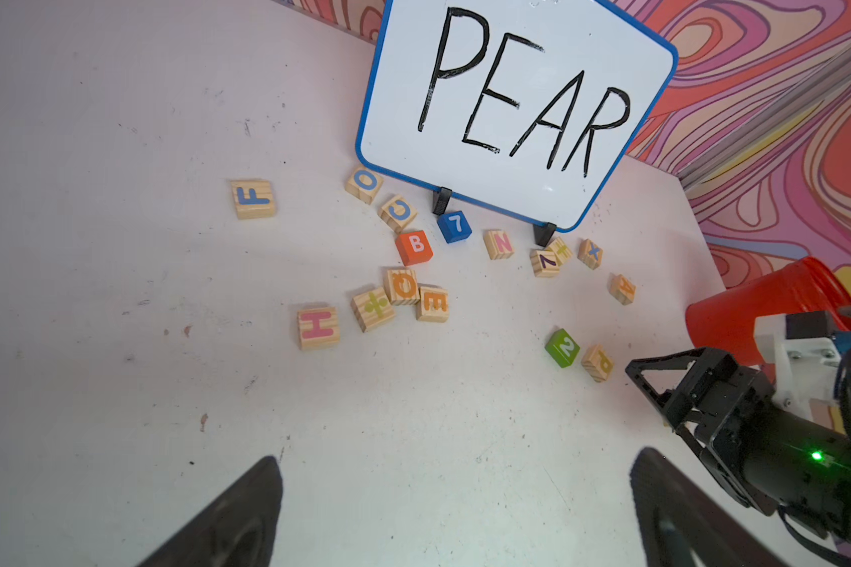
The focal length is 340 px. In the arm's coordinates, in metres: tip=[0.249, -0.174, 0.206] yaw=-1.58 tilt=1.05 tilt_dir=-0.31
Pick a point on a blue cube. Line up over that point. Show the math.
Blue cube: pixel (453, 223)
Where the gripper would land: (323, 481)
Offset right in the picture ≈ 0.100 m
Offset up in the picture ≈ 0.239 m
Picture right, in the arm's axes = (cos(yaw), sin(yaw)) = (cos(-1.58), sin(-1.58)) = (-0.009, -1.000)
Picture up, in the arm's axes = (-sin(yaw), cos(yaw)) = (1.000, -0.009)
Move = offset right × picture right + offset up × picture up = 0.100 × (-0.009, -1.000) + 0.239 × (1.000, -0.009) = (0.238, -0.102) m
Target = tip + move = (0.249, -0.174) + (0.238, -0.102) = (0.487, -0.276) m
Length of the move = √(0.238² + (-0.102)²) = 0.259 m
Already lined up (within 0.02 m)? 0.259 ≥ 0.02, so no
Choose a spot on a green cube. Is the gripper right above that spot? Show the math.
Green cube: pixel (563, 348)
Where the gripper would land: (323, 481)
Offset right in the picture ≈ 0.237 m
Offset up in the picture ≈ 0.122 m
Picture right, in the arm's axes = (cos(yaw), sin(yaw)) = (cos(-1.58), sin(-1.58)) = (-0.009, -1.000)
Picture up, in the arm's axes = (-sin(yaw), cos(yaw)) = (1.000, -0.009)
Move = offset right × picture right + offset up × picture up = 0.237 × (-0.009, -1.000) + 0.122 × (1.000, -0.009) = (0.120, -0.238) m
Target = tip + move = (0.249, -0.174) + (0.120, -0.238) = (0.369, -0.412) m
Length of the move = √(0.120² + (-0.238)²) = 0.267 m
Lined up (within 0.02 m)? 0.267 ≥ 0.02, so no
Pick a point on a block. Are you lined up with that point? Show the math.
Block: pixel (253, 194)
Where the gripper would land: (323, 481)
Offset right in the picture ≈ -0.095 m
Offset up in the picture ≈ 0.206 m
Picture right, in the arm's axes = (cos(yaw), sin(yaw)) = (cos(-1.58), sin(-1.58)) = (-0.009, -1.000)
Picture up, in the arm's axes = (-sin(yaw), cos(yaw)) = (1.000, -0.009)
Move = offset right × picture right + offset up × picture up = -0.095 × (-0.009, -1.000) + 0.206 × (1.000, -0.009) = (0.207, 0.093) m
Target = tip + move = (0.249, -0.174) + (0.207, 0.093) = (0.456, -0.081) m
Length of the move = √(0.207² + 0.093²) = 0.227 m
Lined up (within 0.02 m)? 0.227 ≥ 0.02, so no
